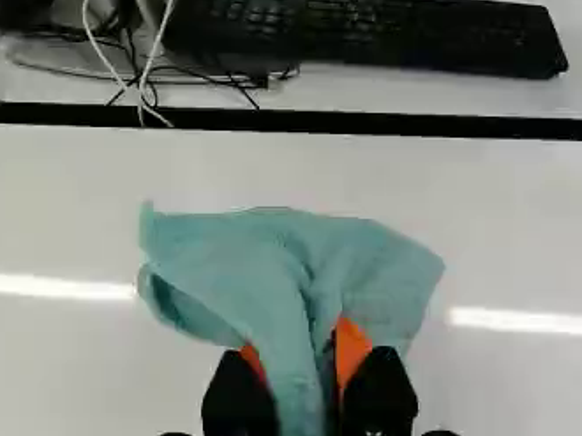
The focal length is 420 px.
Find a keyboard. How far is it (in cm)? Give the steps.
Location: (223, 18)
Edge pixels: (172, 18), (558, 37)
Span in pixels = √((558 − 172)² + (37 − 18)²) = 386 px
Physical span ≈ 43.4 cm
Depth = focal length × physical span ÷ span in pixels = 420 × 43.4 ÷ 386 = 47.2 cm
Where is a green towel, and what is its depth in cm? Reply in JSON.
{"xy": [265, 278], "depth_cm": 14.9}
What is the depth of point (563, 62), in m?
0.451
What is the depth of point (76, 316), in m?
0.356
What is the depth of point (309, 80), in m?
0.476
